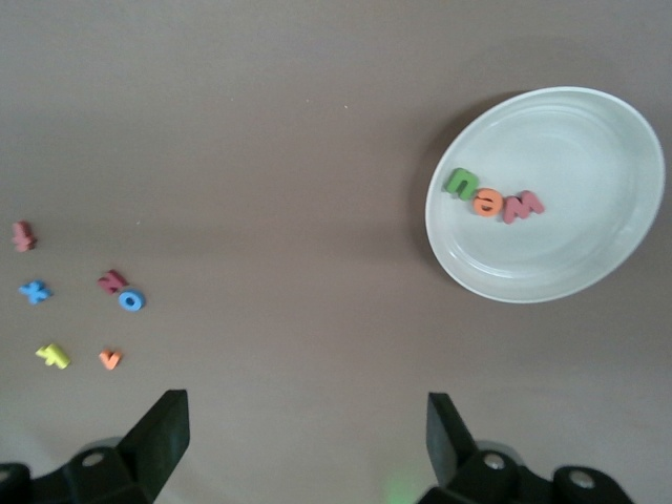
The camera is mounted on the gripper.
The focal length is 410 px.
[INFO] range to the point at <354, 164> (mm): 373
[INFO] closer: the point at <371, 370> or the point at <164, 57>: point at <164, 57>
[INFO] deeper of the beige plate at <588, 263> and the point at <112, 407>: point at <112, 407>
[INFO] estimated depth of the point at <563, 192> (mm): 368
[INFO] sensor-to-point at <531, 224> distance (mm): 383
